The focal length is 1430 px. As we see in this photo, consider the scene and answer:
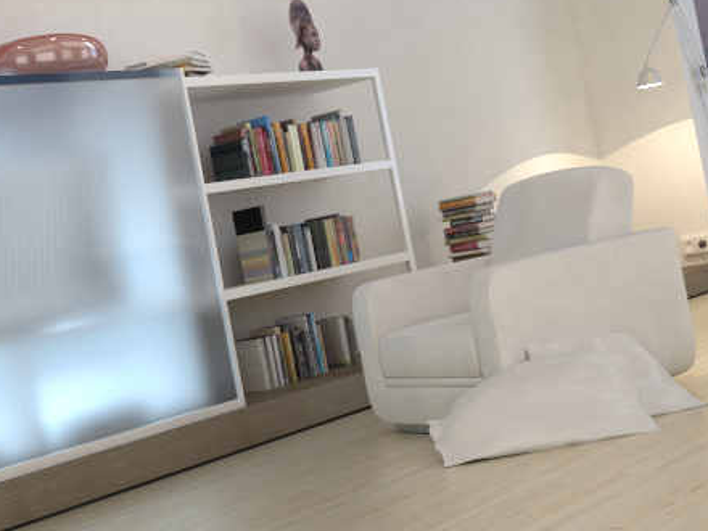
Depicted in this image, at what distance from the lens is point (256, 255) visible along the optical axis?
6.46m

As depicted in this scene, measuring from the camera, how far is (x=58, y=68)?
539 centimetres

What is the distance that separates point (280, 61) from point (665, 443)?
11.9 ft

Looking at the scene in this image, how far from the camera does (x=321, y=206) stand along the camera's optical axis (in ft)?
24.0

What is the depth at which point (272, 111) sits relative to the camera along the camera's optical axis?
23.4ft

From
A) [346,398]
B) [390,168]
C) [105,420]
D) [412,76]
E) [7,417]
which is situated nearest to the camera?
[7,417]

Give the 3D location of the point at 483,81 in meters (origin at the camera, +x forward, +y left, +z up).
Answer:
(8.63, -0.78, 1.12)

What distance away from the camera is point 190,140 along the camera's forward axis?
572cm

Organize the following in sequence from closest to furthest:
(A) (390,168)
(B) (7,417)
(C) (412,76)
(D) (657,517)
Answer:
(D) (657,517)
(B) (7,417)
(A) (390,168)
(C) (412,76)

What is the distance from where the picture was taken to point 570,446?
14.6 feet

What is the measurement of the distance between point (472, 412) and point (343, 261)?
230cm

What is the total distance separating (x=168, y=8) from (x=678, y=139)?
3.91m

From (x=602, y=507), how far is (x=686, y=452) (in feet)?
1.91

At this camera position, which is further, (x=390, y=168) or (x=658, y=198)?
(x=658, y=198)

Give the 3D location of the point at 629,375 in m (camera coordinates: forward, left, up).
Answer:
(4.70, -0.89, -0.36)

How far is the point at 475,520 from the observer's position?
3653 mm

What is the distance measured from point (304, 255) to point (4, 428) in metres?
2.07

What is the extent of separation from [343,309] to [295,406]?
4.82 feet

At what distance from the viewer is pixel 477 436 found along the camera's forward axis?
4.51 meters

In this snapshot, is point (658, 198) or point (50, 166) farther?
point (658, 198)

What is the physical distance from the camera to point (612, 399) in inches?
180

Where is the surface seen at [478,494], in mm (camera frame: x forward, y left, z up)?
(3972, -340, -626)

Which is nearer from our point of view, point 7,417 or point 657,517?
point 657,517
